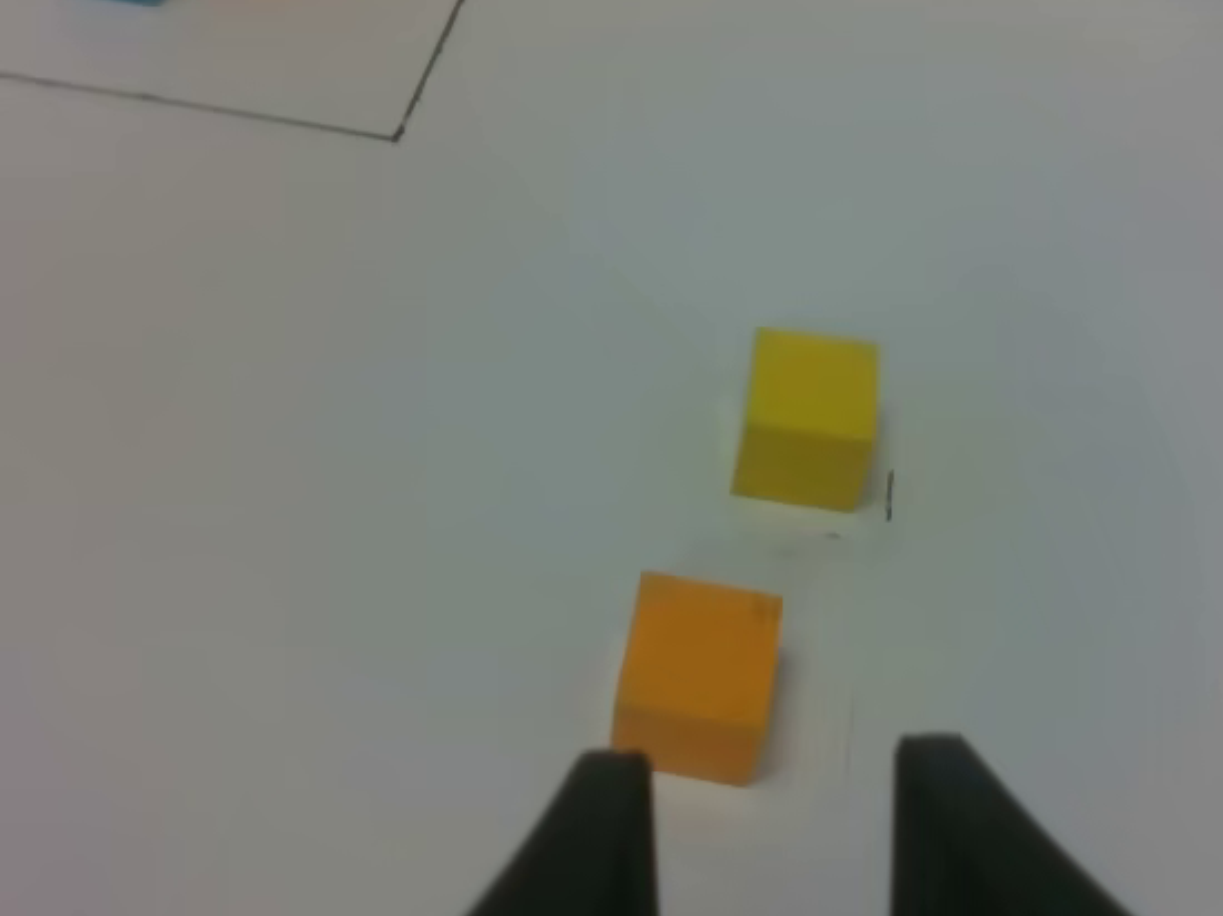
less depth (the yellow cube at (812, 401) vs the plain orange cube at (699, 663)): The plain orange cube.
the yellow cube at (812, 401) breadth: 4.0 cm.
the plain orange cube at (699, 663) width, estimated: 3.9 cm.
